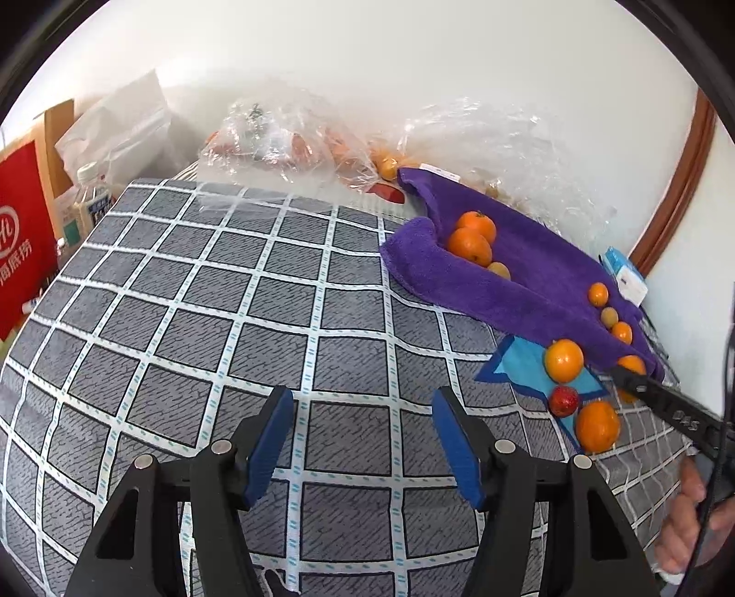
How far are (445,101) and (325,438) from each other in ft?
1.435

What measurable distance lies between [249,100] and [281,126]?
7.8 centimetres

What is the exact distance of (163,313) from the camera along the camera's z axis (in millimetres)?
131

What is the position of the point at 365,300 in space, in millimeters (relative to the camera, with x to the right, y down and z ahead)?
(2, -11, 173)

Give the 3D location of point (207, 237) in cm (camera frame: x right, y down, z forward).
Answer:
(-11.3, -6.0, 17.9)

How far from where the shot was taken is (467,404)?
146mm

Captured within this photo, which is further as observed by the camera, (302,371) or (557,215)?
(557,215)

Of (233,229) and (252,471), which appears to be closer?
(252,471)

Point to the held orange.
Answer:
(632, 365)

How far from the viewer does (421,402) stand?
140 mm

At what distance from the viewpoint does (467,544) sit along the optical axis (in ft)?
0.295

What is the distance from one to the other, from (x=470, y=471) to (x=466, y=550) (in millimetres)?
64

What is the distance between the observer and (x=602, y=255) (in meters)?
0.493

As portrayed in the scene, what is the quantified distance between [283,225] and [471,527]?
231mm

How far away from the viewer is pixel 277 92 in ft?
1.102

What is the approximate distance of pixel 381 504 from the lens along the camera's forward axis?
0.099 metres

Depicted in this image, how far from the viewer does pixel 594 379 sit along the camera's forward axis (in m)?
0.196

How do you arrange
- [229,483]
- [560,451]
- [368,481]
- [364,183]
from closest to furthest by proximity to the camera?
[229,483], [368,481], [560,451], [364,183]
